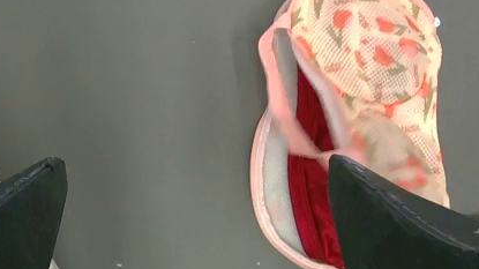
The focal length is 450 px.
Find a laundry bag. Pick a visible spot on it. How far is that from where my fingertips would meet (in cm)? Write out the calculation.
Where the fingertips would meet: at (194, 167), depth ≈ 14.9 cm
Laundry bag: at (351, 45), depth ≈ 43.0 cm
Ahead = object depth − fingertip depth = 43.0 − 14.9 = 28.1 cm
Right of the fingertips ≈ 15.2 cm
Down from the fingertips ≈ -8.0 cm
Total distance = √(ahead² + right² + down²) = √(28.1² + 15.2² + (-8.0)²) = 32.9 cm
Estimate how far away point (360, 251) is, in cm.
11.8
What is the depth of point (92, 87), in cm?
43.6
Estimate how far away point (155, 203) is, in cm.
42.4
